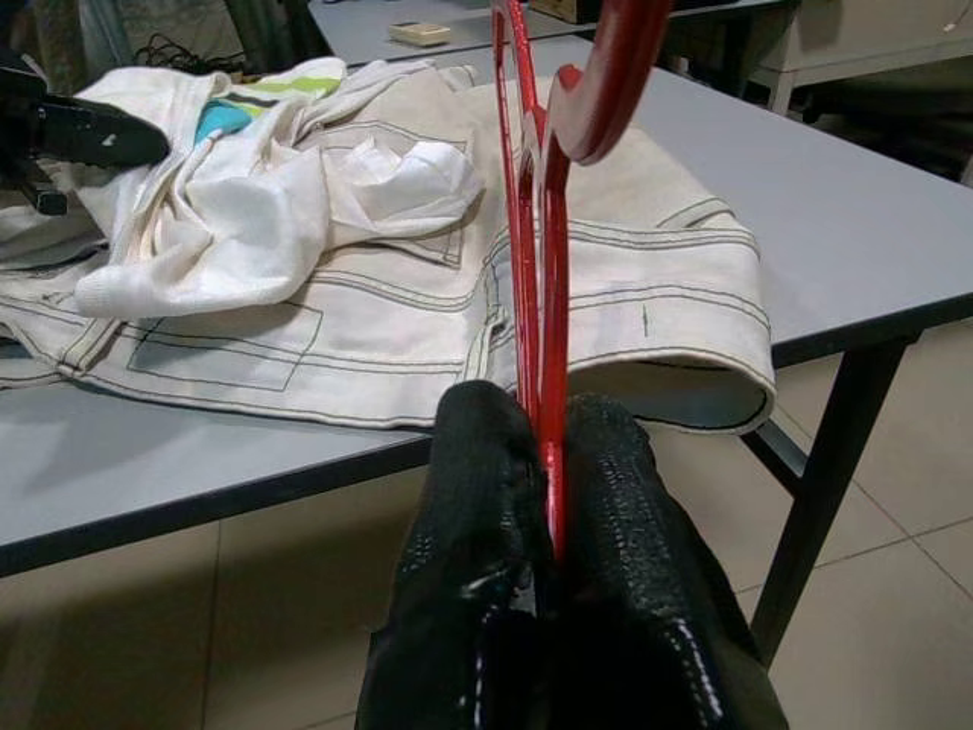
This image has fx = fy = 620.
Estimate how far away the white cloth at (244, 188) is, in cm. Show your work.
Real span ≈ 21.0 cm
Endpoints: (79, 196), (476, 177)
Span in pixels = √((476 − 79)² + (196 − 177)²) = 397 px
Depth = focal length × real span / span in pixels = 620 × 21.0 / 397 = 32.8 cm
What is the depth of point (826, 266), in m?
0.319
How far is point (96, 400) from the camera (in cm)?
27.9
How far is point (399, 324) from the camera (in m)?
0.293
